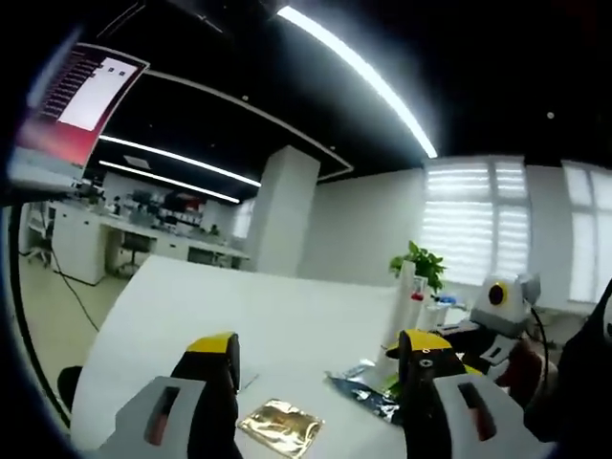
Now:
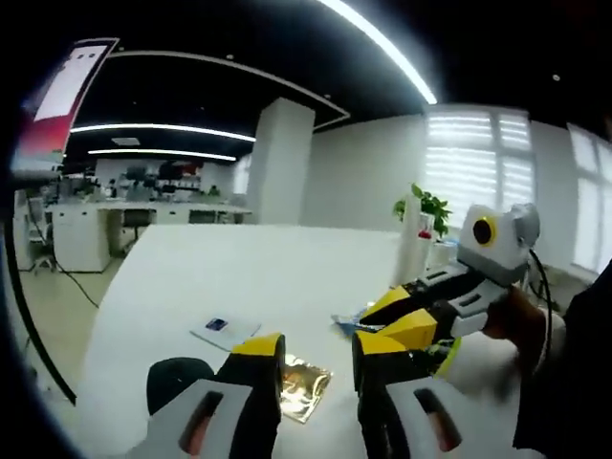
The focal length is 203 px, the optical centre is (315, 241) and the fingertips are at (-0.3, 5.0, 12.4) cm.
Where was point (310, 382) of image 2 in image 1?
[303, 427]
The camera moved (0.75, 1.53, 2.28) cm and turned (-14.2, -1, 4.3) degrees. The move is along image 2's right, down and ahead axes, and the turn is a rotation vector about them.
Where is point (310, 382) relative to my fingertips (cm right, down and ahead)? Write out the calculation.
Match in image 1: (303, 427)
Lens distortion: too large to triangulate
Depth by eye: about 14.4 cm
Right of the camera: about -0.4 cm
Down from the camera: about 12.0 cm
From the fingertips = (right, down, depth) - fingertips = (-0.4, 12.0, 14.4) - (-0.3, 5.0, 12.4) = (-0.1, 7.0, 2.0) cm
Would the fingertips close on that exact spot? no
